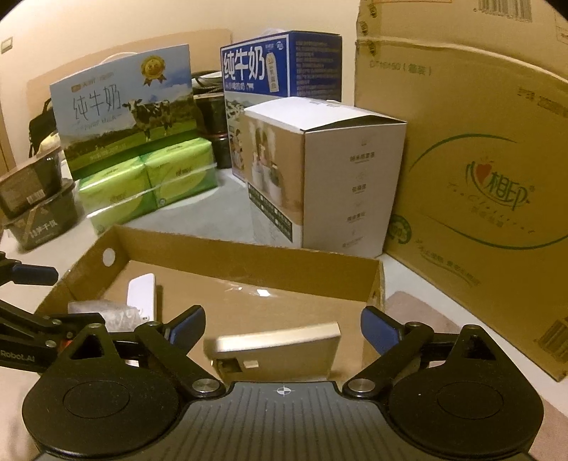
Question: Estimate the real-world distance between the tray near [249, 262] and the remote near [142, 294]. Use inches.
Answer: 5.0

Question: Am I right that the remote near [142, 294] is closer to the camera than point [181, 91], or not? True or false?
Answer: True

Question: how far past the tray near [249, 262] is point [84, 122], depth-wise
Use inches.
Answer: 2.0

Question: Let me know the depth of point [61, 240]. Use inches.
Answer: 15.4

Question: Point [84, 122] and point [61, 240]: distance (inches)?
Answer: 9.2

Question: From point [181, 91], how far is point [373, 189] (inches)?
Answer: 15.4

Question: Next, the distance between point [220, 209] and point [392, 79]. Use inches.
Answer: 13.0

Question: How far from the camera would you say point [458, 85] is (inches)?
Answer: 6.6

